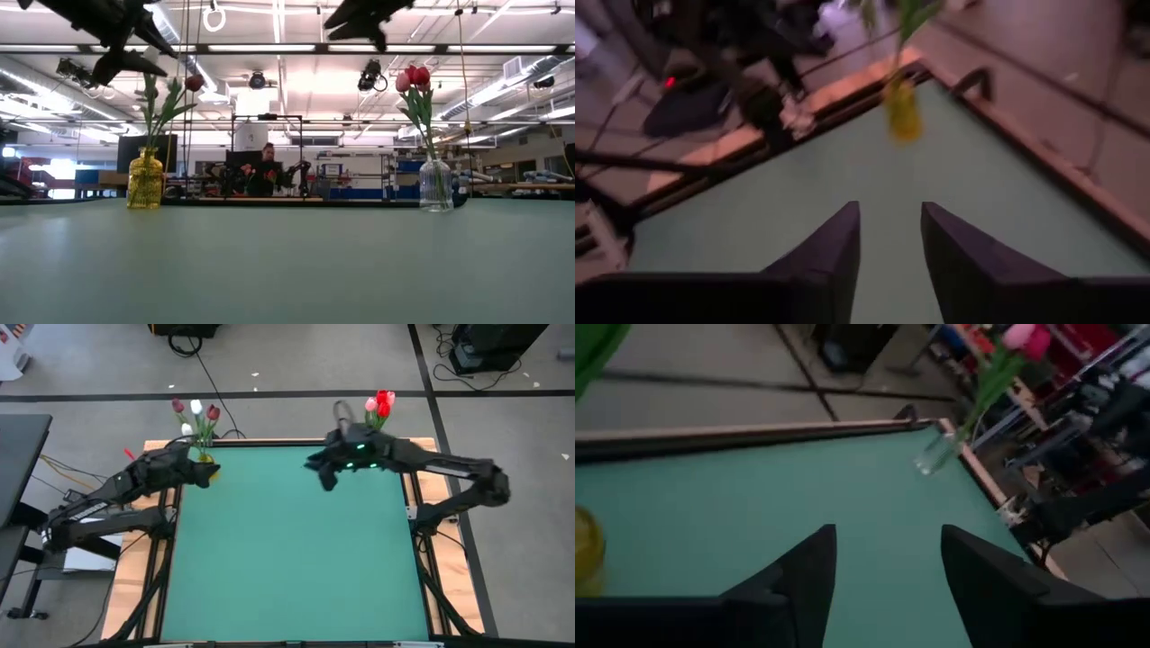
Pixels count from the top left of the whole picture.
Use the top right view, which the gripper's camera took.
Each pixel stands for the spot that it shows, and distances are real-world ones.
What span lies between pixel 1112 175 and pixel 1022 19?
1.609 metres

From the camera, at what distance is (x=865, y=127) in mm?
621

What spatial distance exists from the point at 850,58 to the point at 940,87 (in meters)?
2.104

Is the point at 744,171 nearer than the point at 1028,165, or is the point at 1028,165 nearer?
the point at 1028,165

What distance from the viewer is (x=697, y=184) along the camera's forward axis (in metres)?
0.636

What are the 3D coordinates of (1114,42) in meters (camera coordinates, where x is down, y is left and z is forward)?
(-0.771, -1.588, 1.850)

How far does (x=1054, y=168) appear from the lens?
42.7 centimetres

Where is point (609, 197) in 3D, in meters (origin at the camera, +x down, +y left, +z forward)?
(0.064, 0.499, 0.566)

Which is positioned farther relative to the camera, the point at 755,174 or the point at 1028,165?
the point at 755,174

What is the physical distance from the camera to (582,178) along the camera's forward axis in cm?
53.3

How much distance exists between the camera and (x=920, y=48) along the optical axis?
8.199 feet

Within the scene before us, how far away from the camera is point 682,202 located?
0.623m

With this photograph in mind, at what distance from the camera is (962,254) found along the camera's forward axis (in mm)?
72

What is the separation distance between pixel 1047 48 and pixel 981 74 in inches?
73.53

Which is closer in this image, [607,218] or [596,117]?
[607,218]

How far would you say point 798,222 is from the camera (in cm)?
50.9

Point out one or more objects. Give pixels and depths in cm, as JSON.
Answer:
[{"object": "yellow vase", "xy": [902, 107], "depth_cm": 51.9}]

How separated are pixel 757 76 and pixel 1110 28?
2.442m
